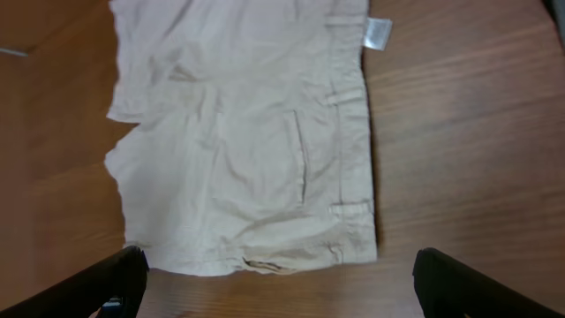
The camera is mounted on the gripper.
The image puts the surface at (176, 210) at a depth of 53.3 centimeters.
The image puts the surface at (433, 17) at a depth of 33.1 centimeters.
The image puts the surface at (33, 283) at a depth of 81.6 centimeters.
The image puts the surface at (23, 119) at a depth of 85.2 centimeters.
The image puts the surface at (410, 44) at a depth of 34.4 centimeters.
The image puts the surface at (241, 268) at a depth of 44.1 centimeters.
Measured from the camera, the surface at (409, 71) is 34.4 centimeters away.
